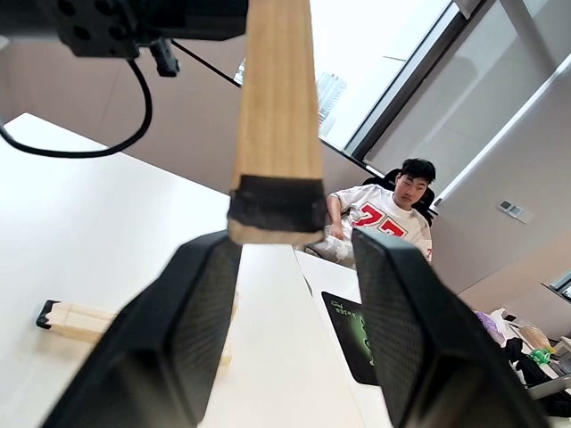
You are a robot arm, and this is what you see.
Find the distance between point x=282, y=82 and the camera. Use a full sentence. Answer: From where the picture was taken, point x=282, y=82 is about 86 mm away.
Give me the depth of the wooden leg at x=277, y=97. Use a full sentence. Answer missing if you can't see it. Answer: Measured from the camera, the wooden leg at x=277, y=97 is 84 mm away.
